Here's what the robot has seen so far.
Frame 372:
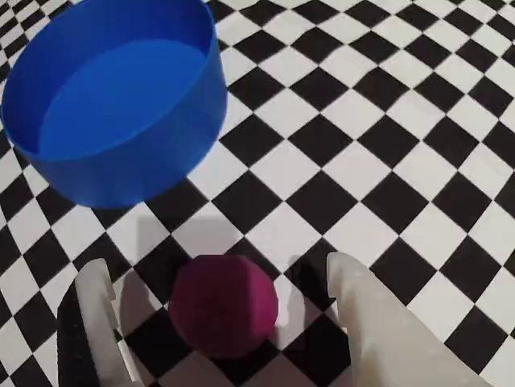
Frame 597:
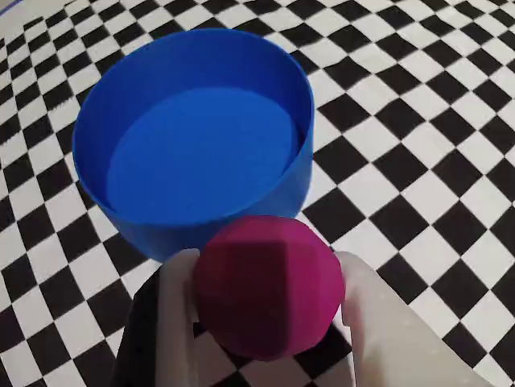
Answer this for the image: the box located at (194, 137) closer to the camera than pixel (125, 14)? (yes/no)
Yes.
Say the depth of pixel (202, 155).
It's about 7.9 inches away.
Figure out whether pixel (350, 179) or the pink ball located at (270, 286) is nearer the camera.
Looks like the pink ball located at (270, 286).
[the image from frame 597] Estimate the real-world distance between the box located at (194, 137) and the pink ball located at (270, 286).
They're about 4.9 inches apart.
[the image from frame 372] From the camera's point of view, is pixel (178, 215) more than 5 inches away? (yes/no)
Yes.
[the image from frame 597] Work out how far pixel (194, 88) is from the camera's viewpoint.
Around 8.7 inches.
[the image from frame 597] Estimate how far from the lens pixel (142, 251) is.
Pixel (142, 251) sits about 6.8 inches away.
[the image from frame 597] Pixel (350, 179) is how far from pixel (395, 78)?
Around 2.7 inches, point to point.
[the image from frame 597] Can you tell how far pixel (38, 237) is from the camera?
Estimated at 7.1 inches.
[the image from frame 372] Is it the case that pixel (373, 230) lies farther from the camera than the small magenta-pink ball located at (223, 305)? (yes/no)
Yes.
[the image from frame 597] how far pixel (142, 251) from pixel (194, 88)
I'd say 3.6 inches.
